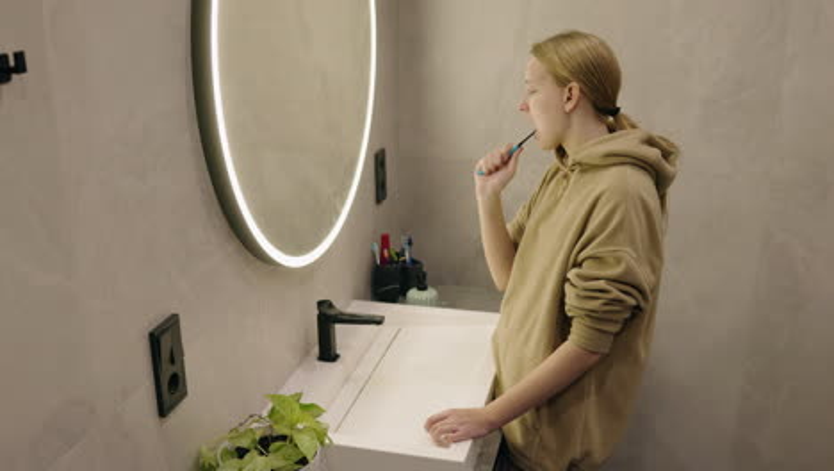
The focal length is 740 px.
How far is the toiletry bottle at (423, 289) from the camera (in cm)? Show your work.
Opposite edges: (405, 294), (438, 294)
True span ≈ 8.0 cm
Apparent span = 438 − 405 = 33 px
Depth = focal length × true span / apparent span = 740 × 8.0 / 33 = 179.4 cm
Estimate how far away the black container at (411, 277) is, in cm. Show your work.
Opposite edges: (405, 260), (405, 295)
True span ≈ 8.5 cm
Apparent span = 295 − 260 = 35 px
Depth = focal length × true span / apparent span = 740 × 8.5 / 35 = 179.7 cm
